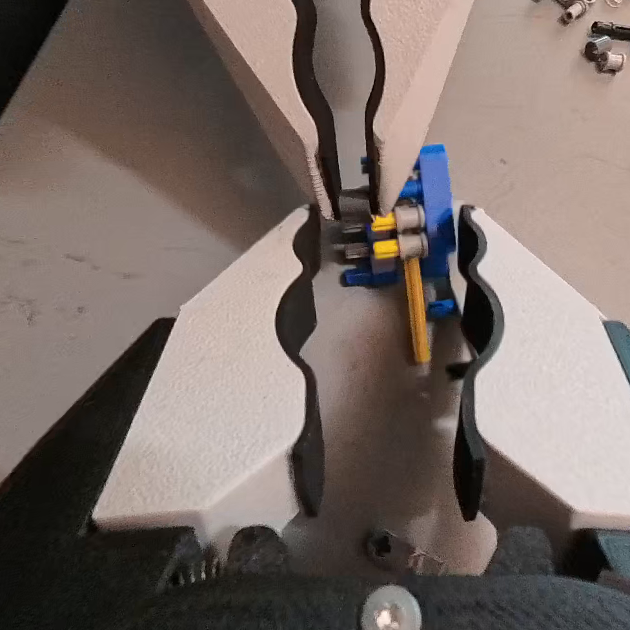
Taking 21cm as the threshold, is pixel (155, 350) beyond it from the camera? no
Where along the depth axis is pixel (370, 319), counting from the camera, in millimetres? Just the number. 163
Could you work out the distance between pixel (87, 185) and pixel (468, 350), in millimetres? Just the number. 130
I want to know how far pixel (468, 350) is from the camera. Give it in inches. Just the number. 6
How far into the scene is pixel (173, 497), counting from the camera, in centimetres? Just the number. 7
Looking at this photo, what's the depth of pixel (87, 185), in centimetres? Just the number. 17
